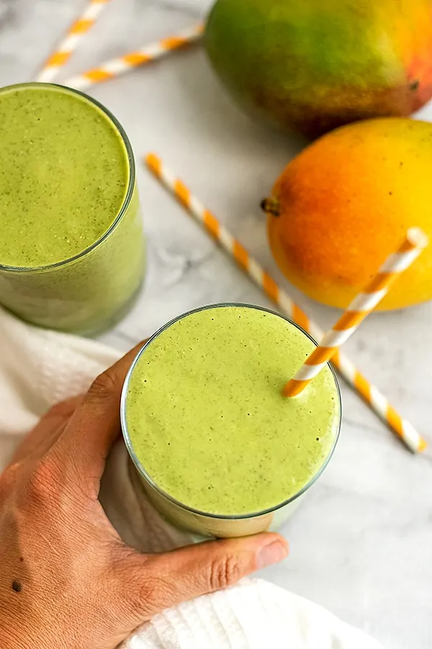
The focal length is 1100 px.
Distance, the glass rim near (168, 495) to the paper straw near (135, 58) in centimetres? Roughly is fine. Reply in plain English.
The distance separating the glass rim near (168, 495) and the paper straw near (135, 58) is roughly 27 centimeters.
Distance, the point at (149, 463) to the glass near (202, 517) in centimetres? Roughly is fine. Reply in plain English.
The distance separating the point at (149, 463) and the glass near (202, 517) is roughly 3 centimeters.
Distance, the point at (224, 342) to the point at (168, 269) in centimetres? Roughly is fine. Reply in plain English.
The distance separating the point at (224, 342) and the point at (168, 269) is roughly 14 centimeters.
Is the paper straw near (135, 58) more remote from the camera than the glass rim near (168, 495)? Reply YES or NO.
YES
ok so the point at (168, 269) and the point at (149, 463), which one is further away from the camera in this shot
Reply in plain English.
When the point at (168, 269) and the point at (149, 463) are compared by camera distance, the farther is the point at (168, 269).
Camera-to-glass near (202, 517) range in centimetres? Roughly is fine. Reply in plain English.
The estimated depth of the glass near (202, 517) from the camera is 40 centimeters.
